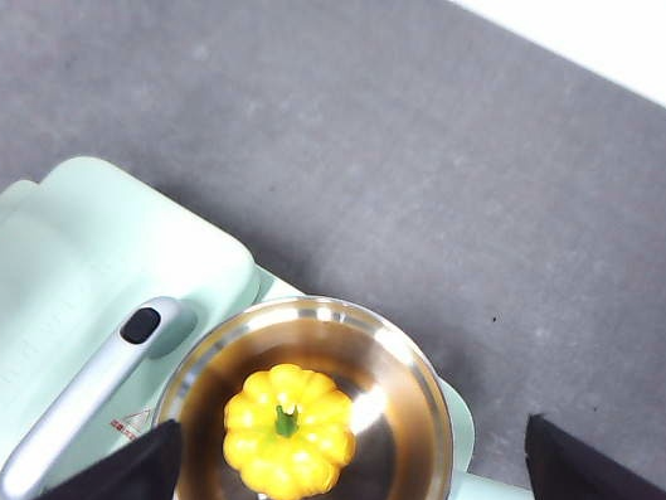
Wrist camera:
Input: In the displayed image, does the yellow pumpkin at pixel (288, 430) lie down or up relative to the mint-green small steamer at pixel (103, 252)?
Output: down
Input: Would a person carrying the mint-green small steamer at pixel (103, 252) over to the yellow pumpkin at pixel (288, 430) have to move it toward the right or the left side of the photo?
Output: right
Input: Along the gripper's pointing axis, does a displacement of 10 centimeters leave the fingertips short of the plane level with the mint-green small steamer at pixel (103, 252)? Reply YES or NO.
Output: YES
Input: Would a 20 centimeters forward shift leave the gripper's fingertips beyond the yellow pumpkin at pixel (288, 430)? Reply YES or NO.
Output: YES
